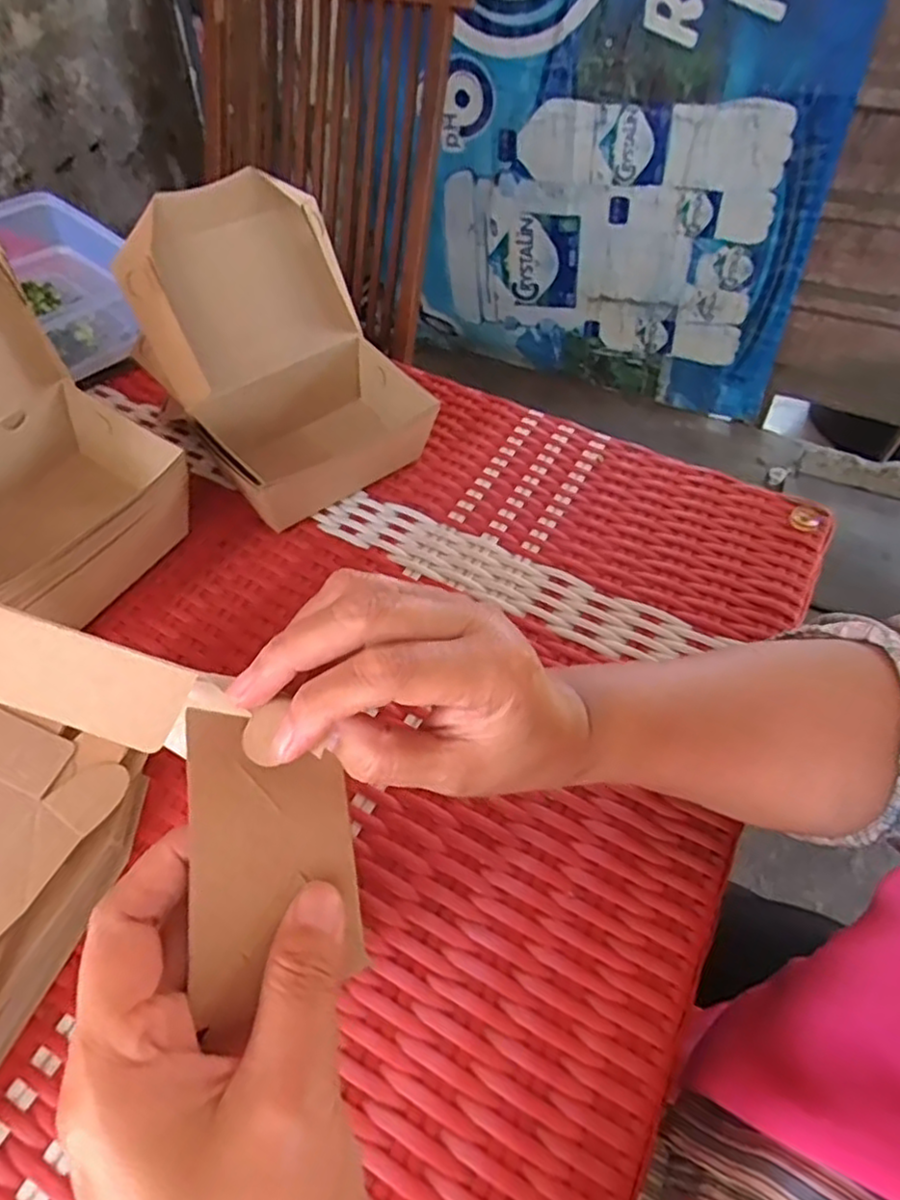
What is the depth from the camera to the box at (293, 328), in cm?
45.1
